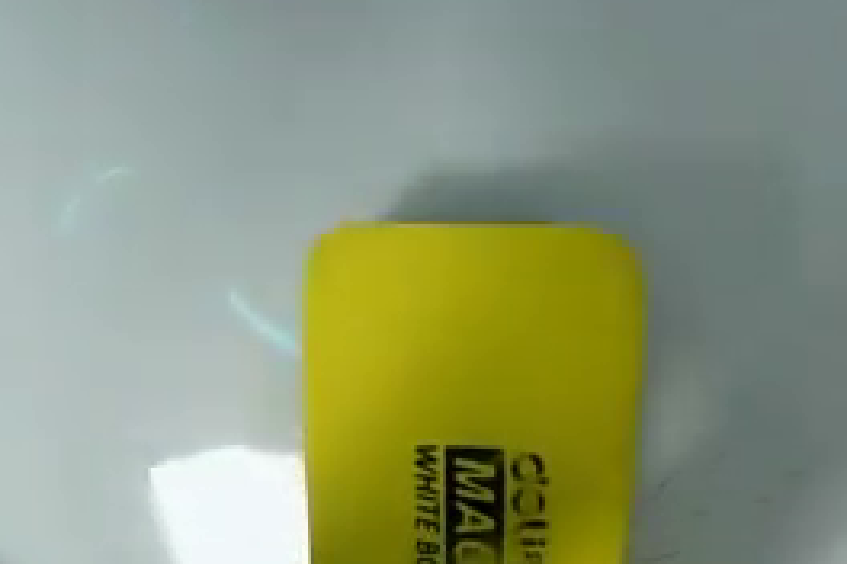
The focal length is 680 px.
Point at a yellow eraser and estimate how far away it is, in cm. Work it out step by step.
Pixel: (473, 350)
Edges: (312, 528), (624, 528)
Size in the image = 624 − 312 = 312 px
Physical size ≈ 4.7 cm
Depth = focal length × physical size ÷ size in the image = 680 × 4.7 ÷ 312 = 10.2 cm
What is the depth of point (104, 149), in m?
0.123
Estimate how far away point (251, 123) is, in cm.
12.2
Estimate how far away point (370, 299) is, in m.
0.099
